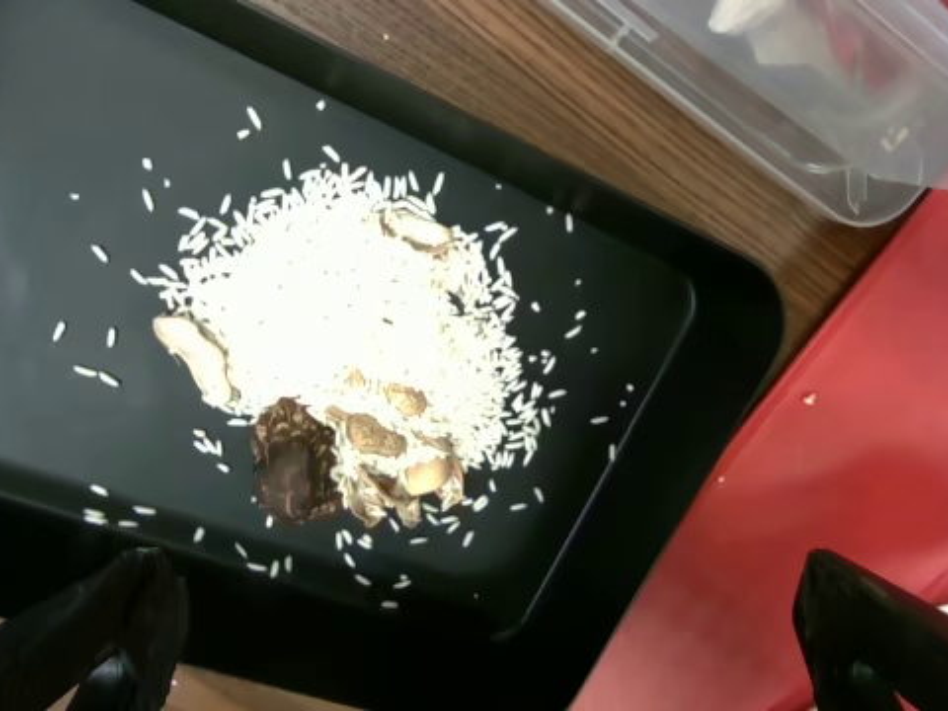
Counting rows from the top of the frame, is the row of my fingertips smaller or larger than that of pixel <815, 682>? smaller
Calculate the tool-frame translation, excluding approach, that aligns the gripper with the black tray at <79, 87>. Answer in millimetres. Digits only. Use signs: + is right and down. [-118, -62]
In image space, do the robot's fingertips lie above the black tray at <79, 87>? no
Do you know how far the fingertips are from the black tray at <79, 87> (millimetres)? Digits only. 184
